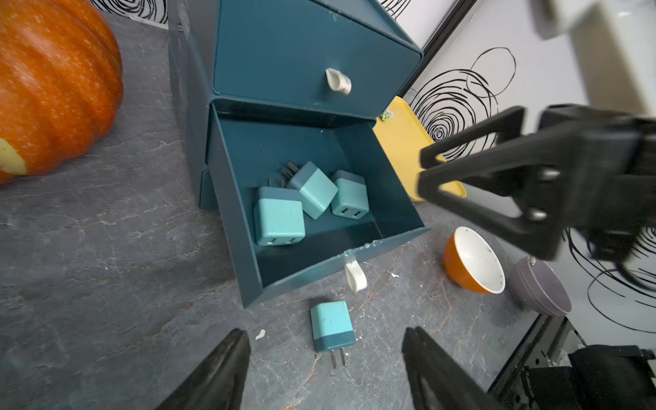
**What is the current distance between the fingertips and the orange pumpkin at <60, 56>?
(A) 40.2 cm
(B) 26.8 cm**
B

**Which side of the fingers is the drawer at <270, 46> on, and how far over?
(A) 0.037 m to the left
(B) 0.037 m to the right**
A

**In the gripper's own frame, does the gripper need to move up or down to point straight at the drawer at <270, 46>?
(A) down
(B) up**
B

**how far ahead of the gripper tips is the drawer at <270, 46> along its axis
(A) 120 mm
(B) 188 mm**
A

